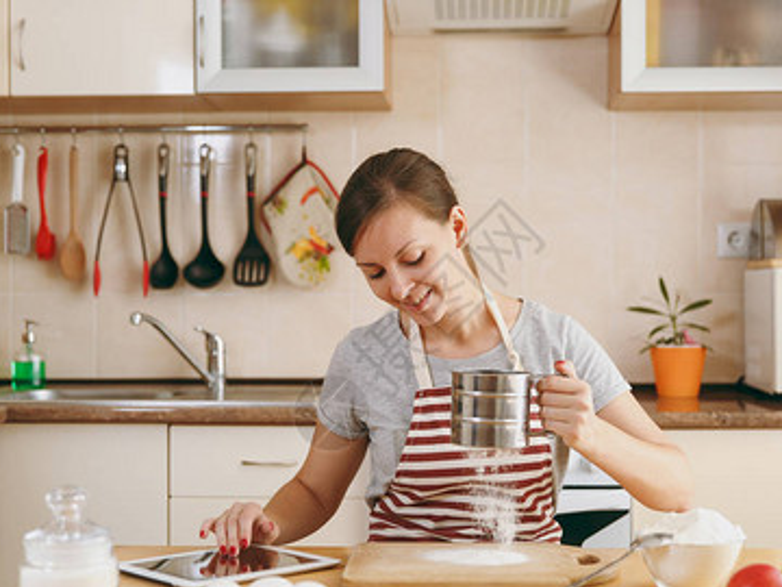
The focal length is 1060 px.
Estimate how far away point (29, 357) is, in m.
3.01
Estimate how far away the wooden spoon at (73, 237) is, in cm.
306.1
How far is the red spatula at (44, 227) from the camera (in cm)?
305.3
